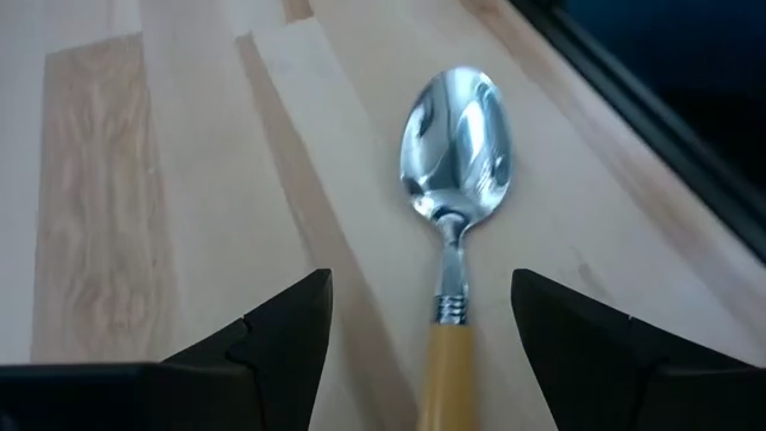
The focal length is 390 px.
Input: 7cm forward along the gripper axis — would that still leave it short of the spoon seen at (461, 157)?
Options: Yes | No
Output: No
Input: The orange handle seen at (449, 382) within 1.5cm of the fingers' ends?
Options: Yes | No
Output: No
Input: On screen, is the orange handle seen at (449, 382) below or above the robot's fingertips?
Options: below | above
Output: below
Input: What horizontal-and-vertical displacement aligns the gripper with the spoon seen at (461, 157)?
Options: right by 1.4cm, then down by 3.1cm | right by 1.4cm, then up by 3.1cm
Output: right by 1.4cm, then up by 3.1cm
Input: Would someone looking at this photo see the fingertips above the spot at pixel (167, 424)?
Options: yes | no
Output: yes
